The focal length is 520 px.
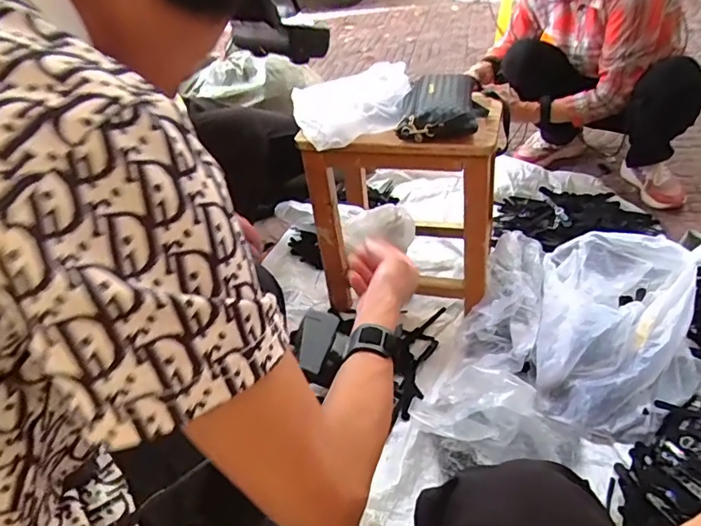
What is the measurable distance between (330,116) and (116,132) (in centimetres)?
63.3

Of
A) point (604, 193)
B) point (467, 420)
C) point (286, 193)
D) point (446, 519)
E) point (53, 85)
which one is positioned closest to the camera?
point (53, 85)

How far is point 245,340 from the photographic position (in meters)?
0.27

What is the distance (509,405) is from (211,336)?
1.467 ft

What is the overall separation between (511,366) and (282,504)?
0.60 metres

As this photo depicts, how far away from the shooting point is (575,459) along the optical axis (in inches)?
28.67

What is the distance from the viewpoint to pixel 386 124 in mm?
827

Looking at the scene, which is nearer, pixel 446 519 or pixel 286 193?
pixel 446 519

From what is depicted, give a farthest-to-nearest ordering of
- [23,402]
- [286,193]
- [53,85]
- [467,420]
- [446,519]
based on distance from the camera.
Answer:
1. [286,193]
2. [467,420]
3. [446,519]
4. [23,402]
5. [53,85]

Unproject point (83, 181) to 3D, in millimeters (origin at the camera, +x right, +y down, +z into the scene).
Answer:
(-113, -34, 230)

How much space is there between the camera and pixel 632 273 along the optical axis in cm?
90.6

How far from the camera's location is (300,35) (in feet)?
1.56

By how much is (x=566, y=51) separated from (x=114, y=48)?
104.8 centimetres

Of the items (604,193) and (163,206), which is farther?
(604,193)

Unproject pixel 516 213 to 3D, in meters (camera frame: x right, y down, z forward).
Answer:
(0.379, -0.112, 1.166)

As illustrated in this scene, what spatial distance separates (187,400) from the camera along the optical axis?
251 mm

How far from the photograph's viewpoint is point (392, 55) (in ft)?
7.32

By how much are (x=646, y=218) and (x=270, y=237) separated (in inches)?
34.81

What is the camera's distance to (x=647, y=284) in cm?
90.9

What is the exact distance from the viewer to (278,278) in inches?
45.33

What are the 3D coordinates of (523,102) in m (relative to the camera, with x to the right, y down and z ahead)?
(0.385, -0.356, 1.134)

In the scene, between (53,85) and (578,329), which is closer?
(53,85)

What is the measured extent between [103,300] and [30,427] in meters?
0.10
